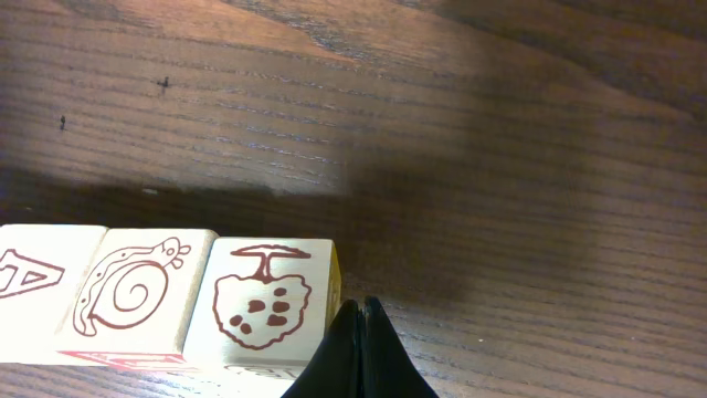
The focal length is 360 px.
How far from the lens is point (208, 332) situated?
83 millimetres

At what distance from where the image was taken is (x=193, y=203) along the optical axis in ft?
0.381

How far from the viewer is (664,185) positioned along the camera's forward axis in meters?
0.106

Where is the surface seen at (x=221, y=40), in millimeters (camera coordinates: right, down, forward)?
(-41, -50, 114)

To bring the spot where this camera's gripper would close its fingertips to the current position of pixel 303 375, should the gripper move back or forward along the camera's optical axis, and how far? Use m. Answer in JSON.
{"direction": "back", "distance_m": 0.036}

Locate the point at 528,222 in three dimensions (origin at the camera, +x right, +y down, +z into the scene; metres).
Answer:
(0.055, 0.008, 0.109)

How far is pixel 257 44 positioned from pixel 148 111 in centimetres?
4.2

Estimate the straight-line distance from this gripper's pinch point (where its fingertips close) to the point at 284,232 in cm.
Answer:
3.7

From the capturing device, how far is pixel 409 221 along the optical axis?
0.366ft

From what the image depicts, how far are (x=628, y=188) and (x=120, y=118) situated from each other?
0.161 metres

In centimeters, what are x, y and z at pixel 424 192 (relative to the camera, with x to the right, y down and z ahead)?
(2.3, -0.1, 11.1)

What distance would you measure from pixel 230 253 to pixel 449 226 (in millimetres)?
64

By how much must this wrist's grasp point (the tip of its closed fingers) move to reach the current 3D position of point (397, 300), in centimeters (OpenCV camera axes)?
(1.5, -0.3, 1.8)

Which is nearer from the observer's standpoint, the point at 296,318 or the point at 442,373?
the point at 296,318

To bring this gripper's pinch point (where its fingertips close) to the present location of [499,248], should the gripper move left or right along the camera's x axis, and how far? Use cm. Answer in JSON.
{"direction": "right", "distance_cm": 4.6}

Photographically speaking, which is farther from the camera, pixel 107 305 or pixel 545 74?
pixel 545 74

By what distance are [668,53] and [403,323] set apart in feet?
0.372

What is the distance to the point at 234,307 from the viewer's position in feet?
0.277

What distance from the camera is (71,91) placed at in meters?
0.118

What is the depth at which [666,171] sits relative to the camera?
10.6cm

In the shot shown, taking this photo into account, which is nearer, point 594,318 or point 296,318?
point 296,318

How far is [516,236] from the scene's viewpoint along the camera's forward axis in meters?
0.110

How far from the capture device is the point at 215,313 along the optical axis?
0.084 m

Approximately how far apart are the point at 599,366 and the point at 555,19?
10.7 centimetres
